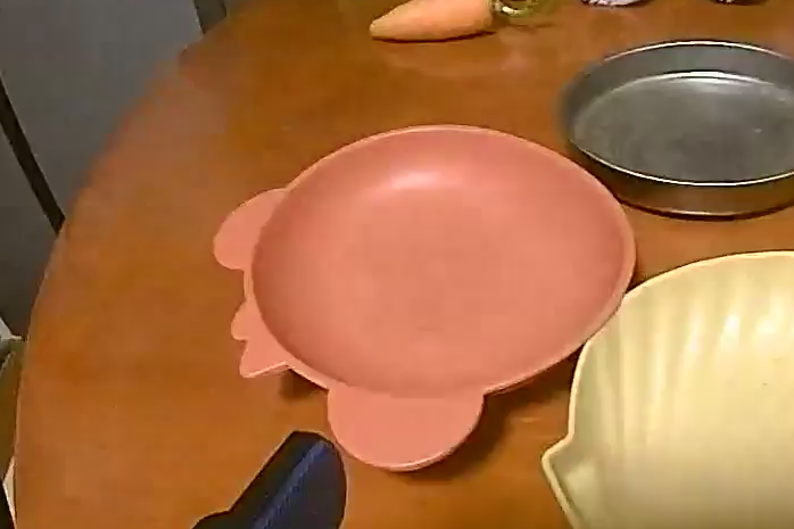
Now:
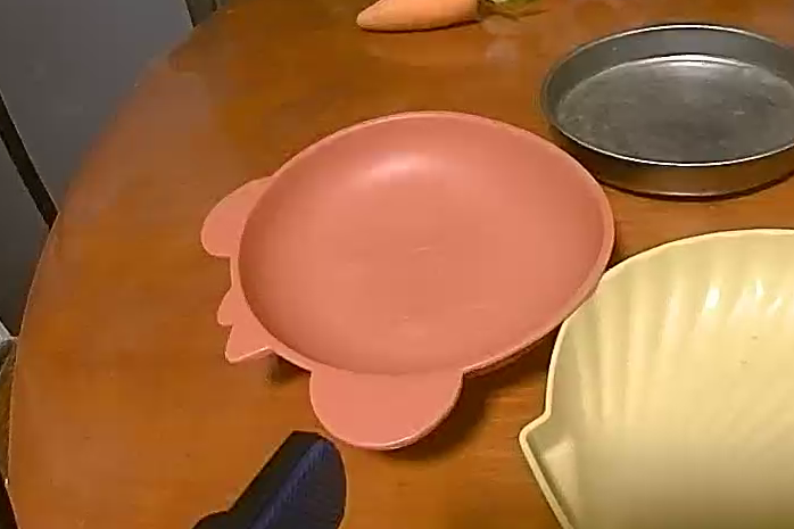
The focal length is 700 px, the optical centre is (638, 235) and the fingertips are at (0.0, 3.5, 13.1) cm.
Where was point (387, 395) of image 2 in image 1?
[406, 414]
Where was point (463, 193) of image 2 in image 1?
[481, 209]
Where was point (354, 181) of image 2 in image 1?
[371, 194]
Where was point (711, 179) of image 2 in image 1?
[730, 198]
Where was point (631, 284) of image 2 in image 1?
[653, 306]
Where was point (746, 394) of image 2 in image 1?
[767, 416]
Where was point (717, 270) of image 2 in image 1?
[738, 292]
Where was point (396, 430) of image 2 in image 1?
[415, 451]
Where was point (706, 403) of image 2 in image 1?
[728, 425]
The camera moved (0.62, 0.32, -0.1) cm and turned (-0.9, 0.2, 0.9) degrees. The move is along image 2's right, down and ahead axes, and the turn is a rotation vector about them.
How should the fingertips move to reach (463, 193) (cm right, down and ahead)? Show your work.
Same point in image 1: (481, 209)
Lens distortion: small
Without the rotation = (481, 209) rotated by (0.9, -0.2, -0.9) degrees = (478, 200)
Parallax in x = 478 - 463 = 15 px
Pixels from centre = 478 - 638 = -160 px
Depth = (focal length * move right - pixels from centre * move ahead) / parallax = (700 * 0.62 - (-160) * (-0.1)) / 15 = (434 - 16) / 15 = 418 / 15 = 27.9 cm
Right of the camera = (x - centre x) * depth / focal length = (463 - 638) * 27.9 / 700 = -7.0 cm
Down from the camera = (y - centre y) * depth / focal length = (193 - 235) * 27.9 / 700 = -1.7 cm
From the fingertips = (right, down, depth) - fingertips = (-7.0, -1.7, 27.9) - (0.0, 3.5, 13.1) = (-7.0, -5.2, 14.8) cm
Would closing now pinch that exact spot? no
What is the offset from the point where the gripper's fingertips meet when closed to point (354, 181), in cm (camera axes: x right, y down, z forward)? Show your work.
Same point in image 1: (371, 194)
Lens distortion: too large to triangulate
Estimated depth ~ 28.7 cm
Right of the camera ~ -12.4 cm
Down from the camera ~ -2.4 cm
From the fingertips = (right, down, depth) - fingertips = (-12.4, -2.4, 28.7) - (0.0, 3.5, 13.1) = (-12.4, -5.9, 15.6) cm
Would closing now pinch that exact spot? no
